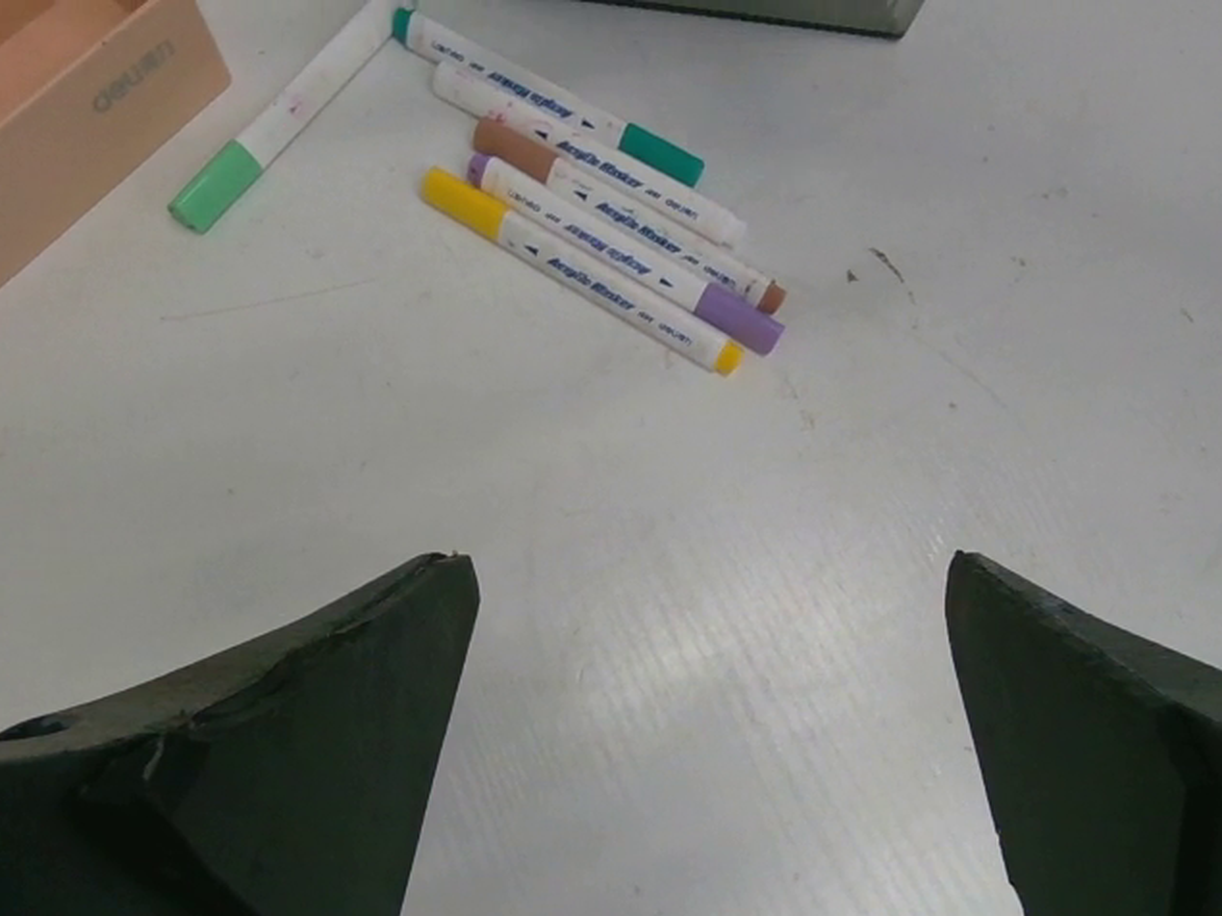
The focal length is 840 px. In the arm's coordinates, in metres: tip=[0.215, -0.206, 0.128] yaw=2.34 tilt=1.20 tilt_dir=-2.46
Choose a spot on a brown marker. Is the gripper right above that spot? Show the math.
Brown marker: at (501, 143)
Going straight down, the gripper lands at: (631, 642)
Error right in the image ≈ -0.053 m
Error up in the image ≈ 0.170 m
Image right, in the arm's axes = (cos(yaw), sin(yaw)) = (cos(2.34), sin(2.34)) = (-0.696, 0.718)
Image up, in the arm's axes = (-sin(yaw), cos(yaw)) = (-0.718, -0.696)
Move = error right · image right + error up · image up = -0.053 · (-0.696, 0.718) + 0.170 · (-0.718, -0.696) = (-0.085, -0.156) m
New position = tip + move = (0.215, -0.206) + (-0.085, -0.156) = (0.130, -0.362) m
Length of the move = √((-0.085)² + (-0.156)²) = 0.178 m
Lined up (within 0.02 m)? 0.178 ≥ 0.02, so no
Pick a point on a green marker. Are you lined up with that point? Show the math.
Green marker: at (439, 39)
Going straight down, the gripper lands at: (631, 642)
Error right in the image ≈ -0.078 m
Error up in the image ≈ 0.210 m
Image right, in the arm's axes = (cos(yaw), sin(yaw)) = (cos(2.34), sin(2.34)) = (-0.696, 0.718)
Image up, in the arm's axes = (-sin(yaw), cos(yaw)) = (-0.718, -0.696)
Move = error right · image right + error up · image up = -0.078 · (-0.696, 0.718) + 0.210 · (-0.718, -0.696) = (-0.096, -0.202) m
New position = tip + move = (0.215, -0.206) + (-0.096, -0.202) = (0.119, -0.408) m
Length of the move = √((-0.096)² + (-0.202)²) = 0.224 m
Lined up (within 0.02 m)? 0.224 ≥ 0.02, so no
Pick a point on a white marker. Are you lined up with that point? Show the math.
White marker: at (460, 87)
Going straight down, the gripper lands at: (631, 642)
Error right in the image ≈ -0.068 m
Error up in the image ≈ 0.191 m
Image right, in the arm's axes = (cos(yaw), sin(yaw)) = (cos(2.34), sin(2.34)) = (-0.696, 0.718)
Image up, in the arm's axes = (-sin(yaw), cos(yaw)) = (-0.718, -0.696)
Move = error right · image right + error up · image up = -0.068 · (-0.696, 0.718) + 0.191 · (-0.718, -0.696) = (-0.090, -0.182) m
New position = tip + move = (0.215, -0.206) + (-0.090, -0.182) = (0.125, -0.388) m
Length of the move = √((-0.090)² + (-0.182)²) = 0.203 m
Lined up (within 0.02 m)? 0.203 ≥ 0.02, so no
